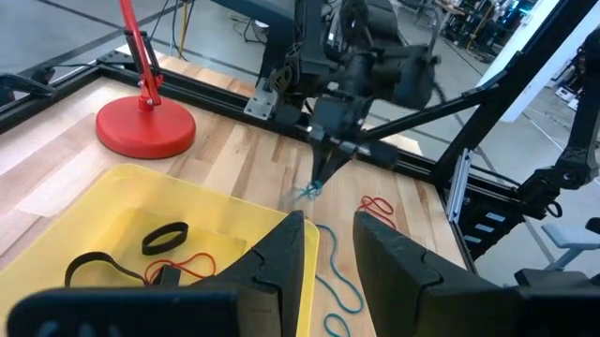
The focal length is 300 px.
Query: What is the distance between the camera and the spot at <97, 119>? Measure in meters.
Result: 0.46 m
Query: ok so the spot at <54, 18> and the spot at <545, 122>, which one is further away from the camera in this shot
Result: The spot at <545, 122>
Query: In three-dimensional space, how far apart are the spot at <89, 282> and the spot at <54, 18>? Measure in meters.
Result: 3.31 m
